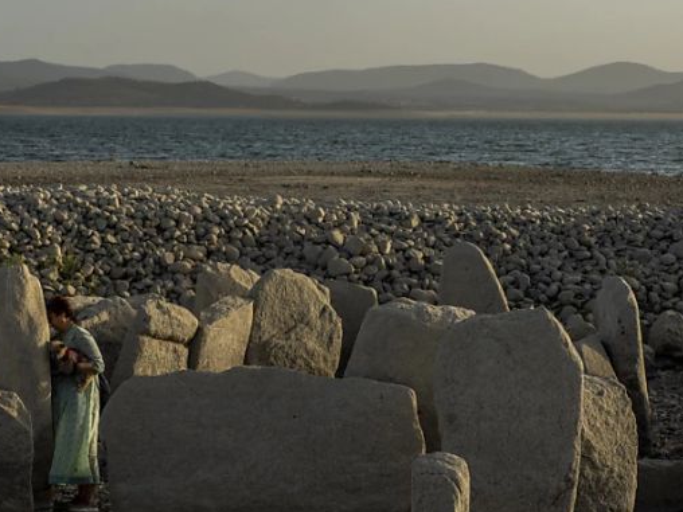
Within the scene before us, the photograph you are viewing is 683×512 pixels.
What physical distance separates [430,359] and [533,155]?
58.2 m

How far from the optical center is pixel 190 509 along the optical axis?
26.6ft

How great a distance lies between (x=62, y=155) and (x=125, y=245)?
40787 millimetres

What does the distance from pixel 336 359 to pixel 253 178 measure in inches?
887

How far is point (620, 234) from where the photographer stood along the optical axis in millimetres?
20468

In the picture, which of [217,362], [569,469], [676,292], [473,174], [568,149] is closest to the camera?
[569,469]

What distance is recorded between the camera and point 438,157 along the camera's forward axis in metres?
61.3

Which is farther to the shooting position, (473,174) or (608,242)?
(473,174)

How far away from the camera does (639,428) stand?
34.6ft

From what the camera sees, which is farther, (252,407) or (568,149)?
(568,149)

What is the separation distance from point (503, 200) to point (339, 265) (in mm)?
9007

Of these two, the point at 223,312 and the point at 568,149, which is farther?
the point at 568,149

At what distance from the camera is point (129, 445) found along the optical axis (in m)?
8.19

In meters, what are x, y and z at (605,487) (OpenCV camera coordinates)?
(1.61, 1.41, 8.18)

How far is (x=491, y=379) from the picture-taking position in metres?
7.81

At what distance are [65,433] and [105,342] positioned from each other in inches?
82.1

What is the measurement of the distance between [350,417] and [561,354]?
1382mm

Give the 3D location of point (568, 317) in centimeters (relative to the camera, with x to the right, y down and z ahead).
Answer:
(282, 77, 1674)

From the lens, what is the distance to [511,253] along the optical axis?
19.3 metres

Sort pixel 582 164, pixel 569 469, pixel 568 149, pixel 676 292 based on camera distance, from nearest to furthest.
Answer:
1. pixel 569 469
2. pixel 676 292
3. pixel 582 164
4. pixel 568 149

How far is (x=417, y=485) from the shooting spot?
249 inches

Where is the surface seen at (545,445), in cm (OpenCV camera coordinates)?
(117, 109, 772)

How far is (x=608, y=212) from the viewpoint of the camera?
22.0 meters
